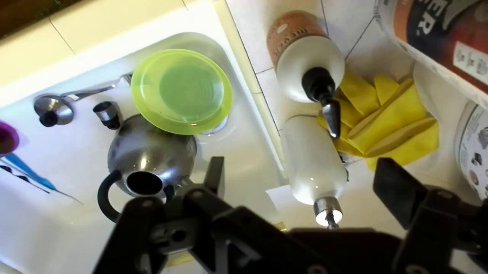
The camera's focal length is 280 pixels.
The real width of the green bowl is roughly 0.18 m.
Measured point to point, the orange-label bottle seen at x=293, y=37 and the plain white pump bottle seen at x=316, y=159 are 0.16 m apart.
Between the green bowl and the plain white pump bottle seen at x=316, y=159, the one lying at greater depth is the green bowl.
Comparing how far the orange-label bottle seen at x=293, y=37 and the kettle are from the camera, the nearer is the orange-label bottle.
